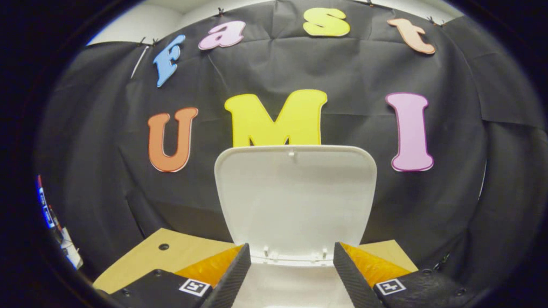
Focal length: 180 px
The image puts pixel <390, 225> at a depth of 495 mm.
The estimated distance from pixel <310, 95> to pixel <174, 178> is 653 mm.
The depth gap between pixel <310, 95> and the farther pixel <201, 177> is 102 mm.
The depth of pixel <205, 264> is 93 mm.
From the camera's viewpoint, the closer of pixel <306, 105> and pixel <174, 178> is pixel <306, 105>.
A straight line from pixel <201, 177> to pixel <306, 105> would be 490 mm long.
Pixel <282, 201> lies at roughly 201 mm from the camera.
